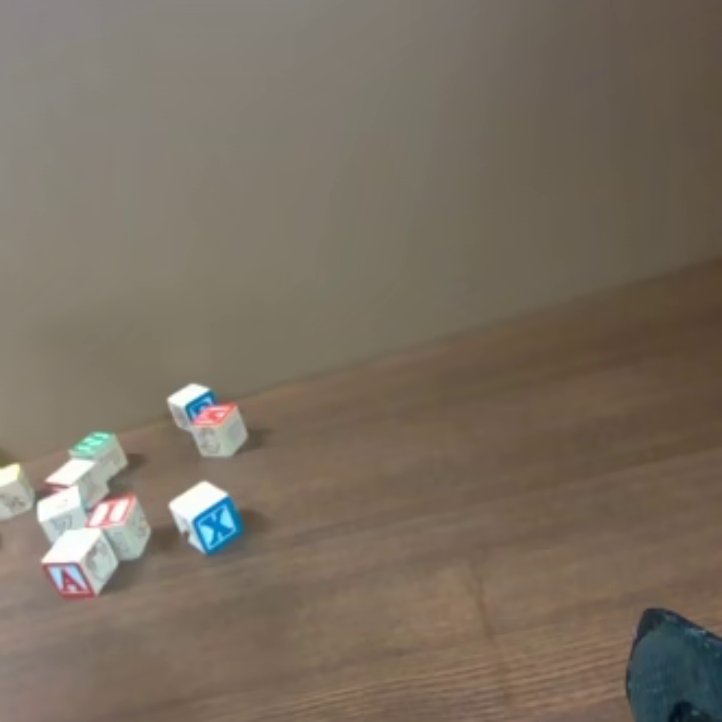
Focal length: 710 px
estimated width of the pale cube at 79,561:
4.0 cm.
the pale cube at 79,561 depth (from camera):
42.5 cm.
